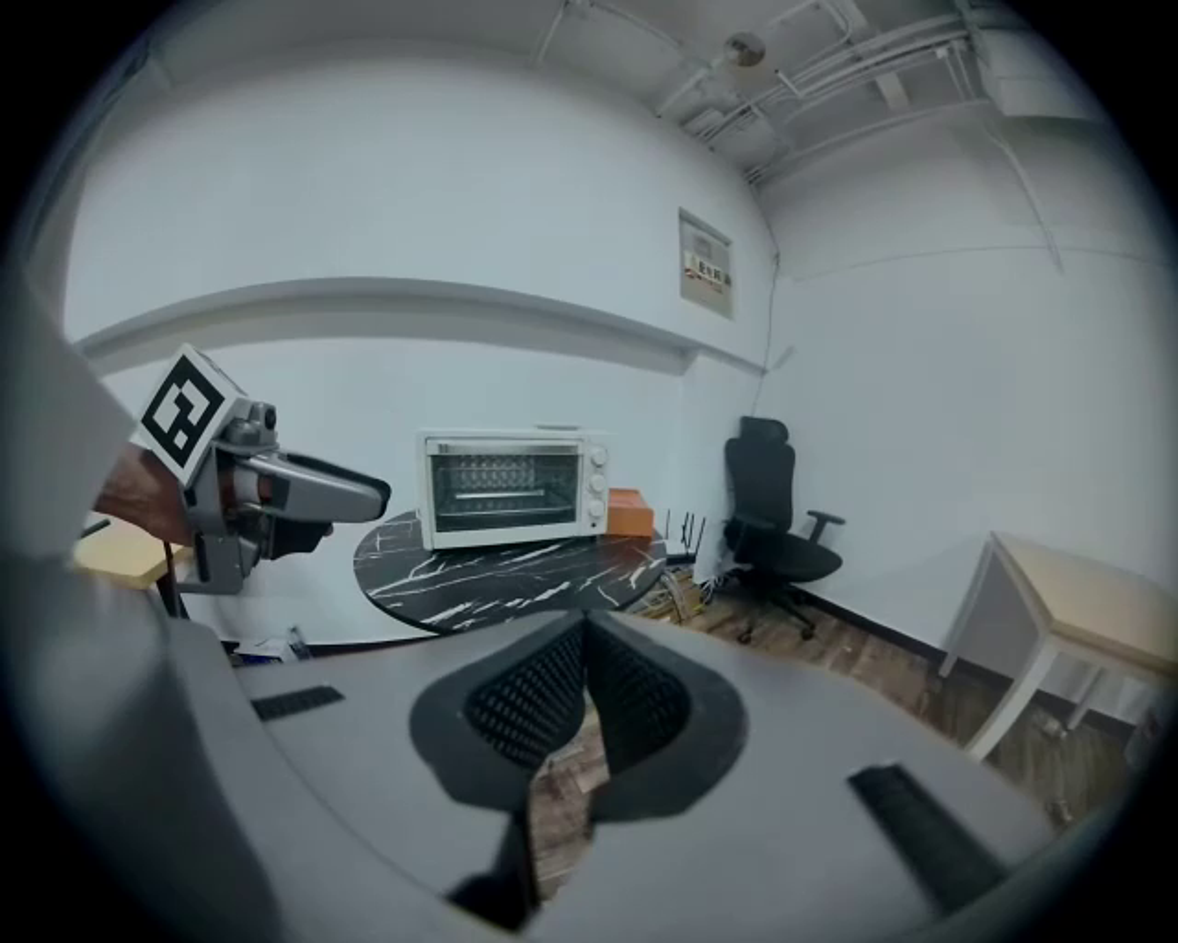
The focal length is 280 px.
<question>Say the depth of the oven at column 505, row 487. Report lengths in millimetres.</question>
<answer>575</answer>
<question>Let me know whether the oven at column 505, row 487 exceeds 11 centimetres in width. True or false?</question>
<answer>true</answer>
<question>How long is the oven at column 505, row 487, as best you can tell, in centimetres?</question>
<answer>40.0</answer>
